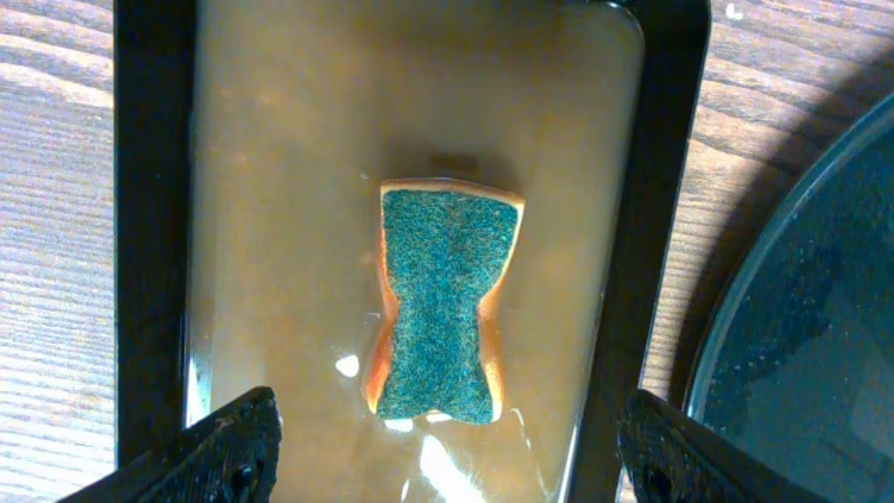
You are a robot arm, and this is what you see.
distance from fingertips to the sponge @ [440, 302]?
[A] 0.047 meters
[B] 0.072 meters
[C] 0.020 meters
[D] 0.031 meters
Answer: [B] 0.072 meters
